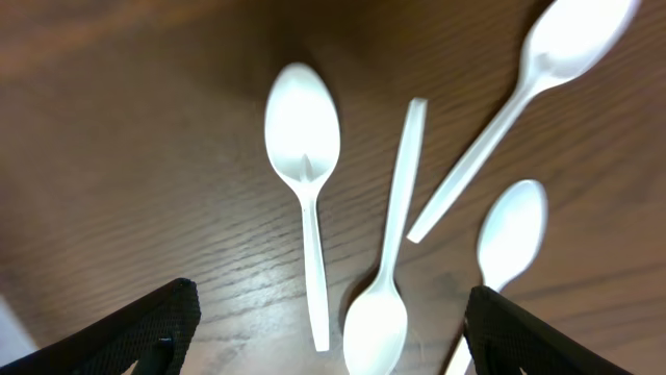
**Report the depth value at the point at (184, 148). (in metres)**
0.175m

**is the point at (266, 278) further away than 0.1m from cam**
yes

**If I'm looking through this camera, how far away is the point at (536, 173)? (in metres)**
0.189m

